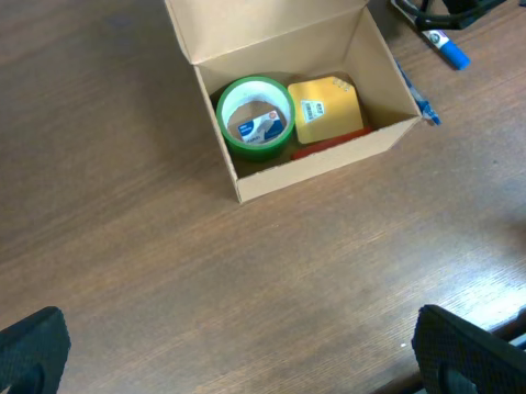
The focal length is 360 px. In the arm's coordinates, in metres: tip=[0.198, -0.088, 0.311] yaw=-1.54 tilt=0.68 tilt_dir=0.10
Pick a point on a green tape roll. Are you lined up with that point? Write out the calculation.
Green tape roll: pixel (250, 89)
Spot straight below the gripper: (260, 290)
Error right in the image ≈ -0.011 m
Error up in the image ≈ 0.232 m
Image right, in the arm's axes = (cos(yaw), sin(yaw)) = (cos(-1.54), sin(-1.54)) = (0.031, -1.000)
Image up, in the arm's axes = (-sin(yaw), cos(yaw)) = (1.000, 0.031)
Move = error right × image right + error up × image up = -0.011 × (0.031, -1.000) + 0.232 × (1.000, 0.031) = (0.232, 0.018) m
Goal = tip + move = (0.198, -0.088) + (0.232, 0.018) = (0.430, -0.070) m
Length of the move = √(0.232² + 0.018²) = 0.233 m
Lined up (within 0.02 m)? 0.233 ≥ 0.02, so no
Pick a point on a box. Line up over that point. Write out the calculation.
Box: pixel (287, 40)
Spot straight below the gripper: (260, 290)
Error right in the image ≈ 0.029 m
Error up in the image ≈ 0.259 m
Image right, in the arm's axes = (cos(yaw), sin(yaw)) = (cos(-1.54), sin(-1.54)) = (0.031, -1.000)
Image up, in the arm's axes = (-sin(yaw), cos(yaw)) = (1.000, 0.031)
Move = error right × image right + error up × image up = 0.029 × (0.031, -1.000) + 0.259 × (1.000, 0.031) = (0.260, -0.021) m
Goal = tip + move = (0.198, -0.088) + (0.260, -0.021) = (0.458, -0.109) m
Length of the move = √(0.260² + (-0.021)²) = 0.261 m
Lined up before moving (within 0.02 m)? 0.261 ≥ 0.02, so no
